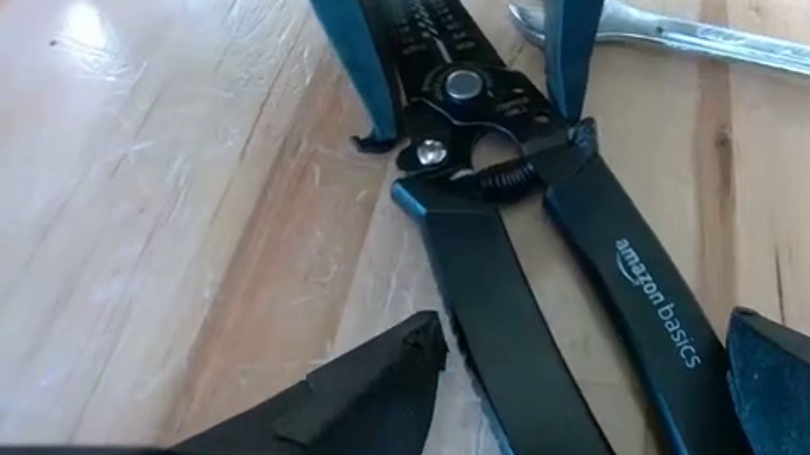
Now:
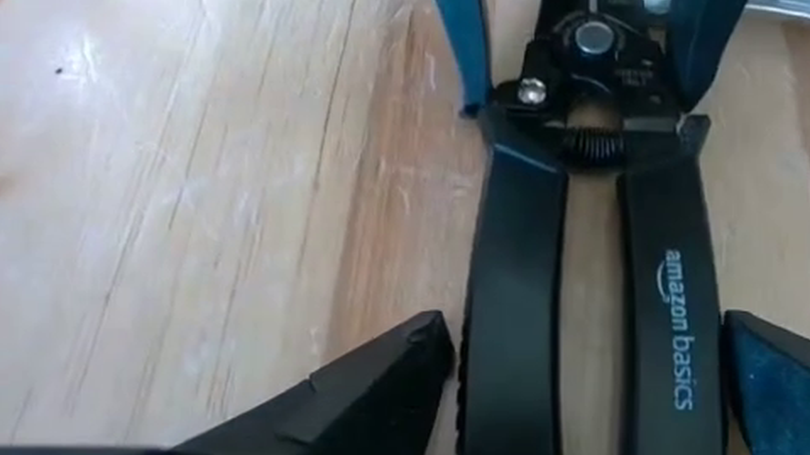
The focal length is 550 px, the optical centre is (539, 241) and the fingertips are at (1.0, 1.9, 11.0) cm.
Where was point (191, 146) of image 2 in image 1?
[145, 113]
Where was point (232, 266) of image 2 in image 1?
[154, 216]
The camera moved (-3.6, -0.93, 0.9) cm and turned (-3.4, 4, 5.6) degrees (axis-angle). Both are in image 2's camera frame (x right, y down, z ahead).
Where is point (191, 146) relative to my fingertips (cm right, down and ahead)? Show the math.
Same point in image 1: (145, 113)
Lens distortion: small
Without the rotation = (145, 113) rotated by (3.4, -4, -5.6) degrees = (64, 114)
Parallax in x = 64 - 191 = -127 px
Pixels from centre = 64 - 539 = -475 px
Depth = (focal length * move right - pixels from centre * move ahead) / parallax = (550 * (-3.6) - (-475) * 0.9) / (-127) = (-1980 - (-427.5)) / (-127) = -1552.5 / (-127) = 12.2 cm
Right of the camera = (x - centre x) * depth / focal length = (191 - 539) * 12.2 / 550 = -7.7 cm
Down from the camera = (y - centre y) * depth / focal length = (146 - 241) * 12.2 / 550 = -2.1 cm
From the fingertips = (right, down, depth) - fingertips = (-7.7, -2.1, 12.2) - (1.0, 1.9, 11.0) = (-8.7, -4.0, 1.2) cm
Would the fingertips close on that exact spot? no
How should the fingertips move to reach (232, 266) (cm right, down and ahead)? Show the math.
Same point in image 1: (154, 216)
Lens distortion: small
Without the rotation = (154, 216) rotated by (3.4, -4, -5.6) degrees = (90, 223)
Parallax in x = 90 - 232 = -142 px
Pixels from centre = 90 - 539 = -449 px
Depth = (focal length * move right - pixels from centre * move ahead) / parallax = (550 * (-3.6) - (-449) * 0.9) / (-142) = (-1980 - (-404.1)) / (-142) = -1575.9 / (-142) = 11.1 cm
Right of the camera = (x - centre x) * depth / focal length = (232 - 539) * 11.1 / 550 = -6.2 cm
Down from the camera = (y - centre y) * depth / focal length = (266 - 241) * 11.1 / 550 = 0.5 cm
From the fingertips = (right, down, depth) - fingertips = (-6.2, 0.5, 11.1) - (1.0, 1.9, 11.0) = (-7.2, -1.4, 0.1) cm
Would the fingertips close on that exact spot? no
